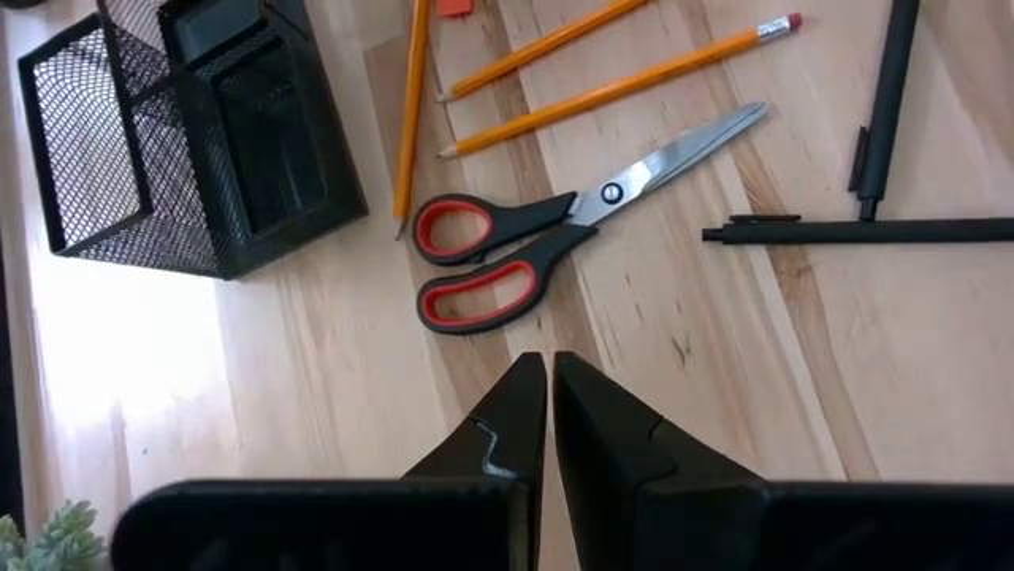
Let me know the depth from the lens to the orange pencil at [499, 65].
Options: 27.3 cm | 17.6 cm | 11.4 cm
27.3 cm

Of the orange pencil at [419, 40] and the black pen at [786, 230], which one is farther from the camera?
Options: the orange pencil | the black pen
the orange pencil

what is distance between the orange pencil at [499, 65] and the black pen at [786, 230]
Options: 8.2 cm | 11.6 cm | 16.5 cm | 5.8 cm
16.5 cm

